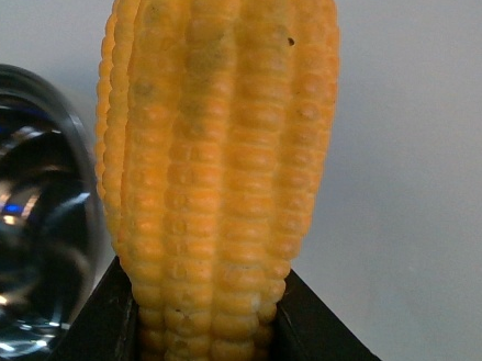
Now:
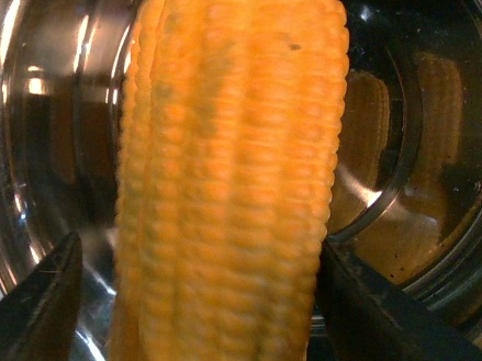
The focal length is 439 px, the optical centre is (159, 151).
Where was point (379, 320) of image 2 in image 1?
on the gripper
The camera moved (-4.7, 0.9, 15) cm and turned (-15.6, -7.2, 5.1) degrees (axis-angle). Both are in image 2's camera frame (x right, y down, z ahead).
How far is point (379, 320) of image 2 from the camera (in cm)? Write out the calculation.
In image 1: it moves with the camera, so can't triangulate
Depth ≈ 7.3 cm
